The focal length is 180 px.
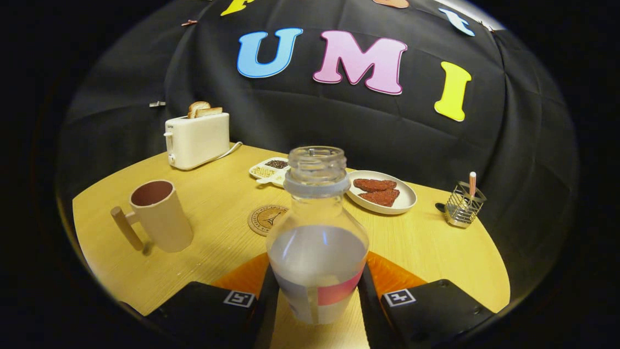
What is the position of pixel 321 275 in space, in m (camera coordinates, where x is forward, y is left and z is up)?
(0.080, -0.005, -0.060)

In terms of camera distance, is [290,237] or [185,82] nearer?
[290,237]

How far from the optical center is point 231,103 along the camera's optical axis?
0.729 meters

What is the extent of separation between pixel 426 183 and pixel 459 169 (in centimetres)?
18.8

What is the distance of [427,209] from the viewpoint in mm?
381

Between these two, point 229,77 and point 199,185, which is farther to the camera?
point 229,77

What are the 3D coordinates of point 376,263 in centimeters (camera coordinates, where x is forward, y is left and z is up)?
(10.7, -4.6, -7.2)

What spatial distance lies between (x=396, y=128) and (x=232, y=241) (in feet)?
2.181

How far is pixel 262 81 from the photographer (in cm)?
65.5

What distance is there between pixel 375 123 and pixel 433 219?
451 millimetres

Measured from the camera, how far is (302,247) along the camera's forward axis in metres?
0.085

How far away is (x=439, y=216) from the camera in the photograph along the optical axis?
35.3 centimetres

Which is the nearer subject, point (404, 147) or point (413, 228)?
point (413, 228)

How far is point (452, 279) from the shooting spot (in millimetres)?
173

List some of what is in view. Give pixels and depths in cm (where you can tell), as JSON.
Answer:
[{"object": "white toaster", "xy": [195, 139], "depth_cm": 44.0}, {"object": "clear uncapped bottle", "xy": [317, 235]}, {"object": "divided snack tray", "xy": [270, 170], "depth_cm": 47.3}, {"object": "white plate", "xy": [404, 201], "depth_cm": 39.7}, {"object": "wire holder", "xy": [463, 205]}, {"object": "beige cup", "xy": [158, 214]}]

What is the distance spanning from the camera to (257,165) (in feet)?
1.639

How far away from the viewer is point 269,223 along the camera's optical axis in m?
0.285

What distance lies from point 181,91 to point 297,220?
1180 mm
